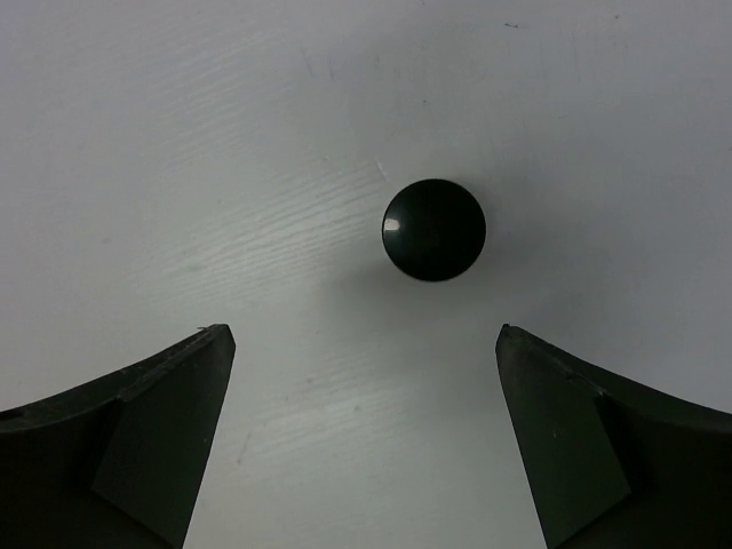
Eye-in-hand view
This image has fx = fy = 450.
The left/right gap between the gripper fingers and the smaller black compact measures 1.2 in right.
The smaller black compact has a depth from the camera of 7.6 in.
